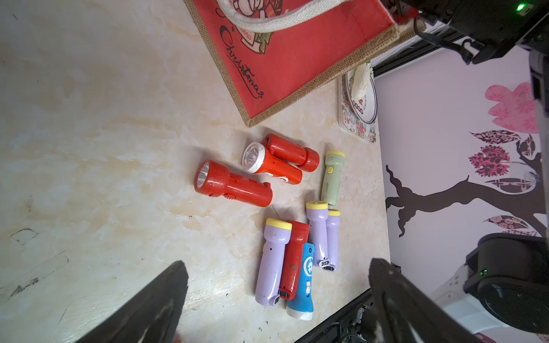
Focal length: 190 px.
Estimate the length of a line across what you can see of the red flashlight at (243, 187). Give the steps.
Actual size ≈ 12.2 cm
Edges: (196, 173), (272, 196)
Apparent size = √((272 - 196)² + (196 - 173)²) = 79 px
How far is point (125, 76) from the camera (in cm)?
23.4
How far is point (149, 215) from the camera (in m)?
0.235
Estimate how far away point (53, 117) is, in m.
0.191
